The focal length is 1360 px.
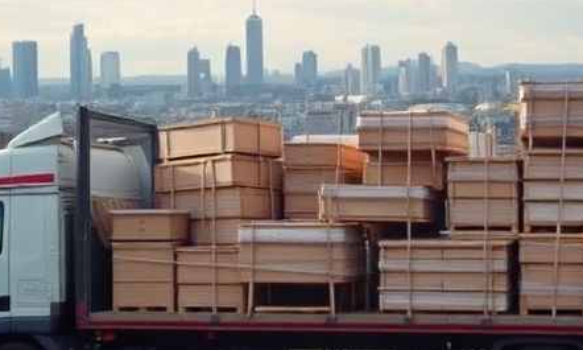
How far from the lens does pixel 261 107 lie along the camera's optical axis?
30.3 meters

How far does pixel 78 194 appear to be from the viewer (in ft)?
48.1

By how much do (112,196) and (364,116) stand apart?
3124 mm

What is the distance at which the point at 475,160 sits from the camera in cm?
1420

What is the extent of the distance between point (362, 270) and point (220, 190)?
1.79 metres

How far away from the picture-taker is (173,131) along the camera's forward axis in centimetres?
1563

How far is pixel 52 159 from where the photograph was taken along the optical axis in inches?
591

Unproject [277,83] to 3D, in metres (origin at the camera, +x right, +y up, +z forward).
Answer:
(-0.45, 3.00, 44.76)

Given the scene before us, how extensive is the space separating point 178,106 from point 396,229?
732 inches

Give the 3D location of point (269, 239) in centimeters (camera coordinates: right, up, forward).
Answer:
(-23, -68, 1438)

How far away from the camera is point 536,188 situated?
14.0 m

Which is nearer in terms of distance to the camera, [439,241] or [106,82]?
[439,241]

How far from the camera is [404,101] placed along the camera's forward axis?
2820cm

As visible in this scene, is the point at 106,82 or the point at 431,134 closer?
the point at 431,134

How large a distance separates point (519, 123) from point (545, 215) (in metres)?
1.09

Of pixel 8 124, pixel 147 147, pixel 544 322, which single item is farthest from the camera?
pixel 8 124

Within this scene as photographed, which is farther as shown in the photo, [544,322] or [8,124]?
[8,124]

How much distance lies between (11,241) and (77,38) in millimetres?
39667

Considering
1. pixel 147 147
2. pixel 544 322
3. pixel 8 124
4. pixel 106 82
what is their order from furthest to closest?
pixel 106 82, pixel 8 124, pixel 147 147, pixel 544 322

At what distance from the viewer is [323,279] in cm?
1417

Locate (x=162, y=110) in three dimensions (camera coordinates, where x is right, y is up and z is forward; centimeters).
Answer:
(-274, 138, 2920)

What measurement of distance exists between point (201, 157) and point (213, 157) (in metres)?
0.23

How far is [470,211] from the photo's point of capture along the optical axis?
1420 cm
